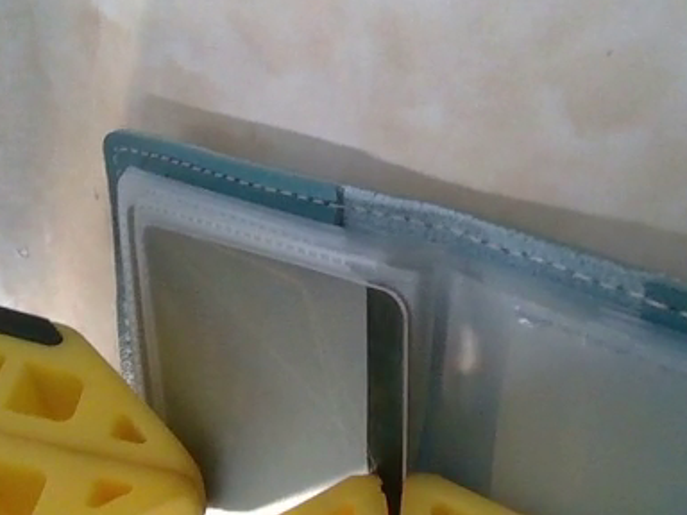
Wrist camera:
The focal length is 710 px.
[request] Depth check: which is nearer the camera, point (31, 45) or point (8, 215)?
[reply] point (31, 45)
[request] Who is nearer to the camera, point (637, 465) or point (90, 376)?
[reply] point (637, 465)
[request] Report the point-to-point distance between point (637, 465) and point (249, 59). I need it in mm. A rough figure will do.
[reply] 81 millimeters
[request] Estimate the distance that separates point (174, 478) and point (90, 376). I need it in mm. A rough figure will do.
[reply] 24 millimeters
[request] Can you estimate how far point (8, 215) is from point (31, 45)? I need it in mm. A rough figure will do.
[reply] 50 millimeters
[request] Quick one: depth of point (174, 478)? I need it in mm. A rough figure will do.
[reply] 119 millimeters
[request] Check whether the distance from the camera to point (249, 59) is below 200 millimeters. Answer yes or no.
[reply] yes
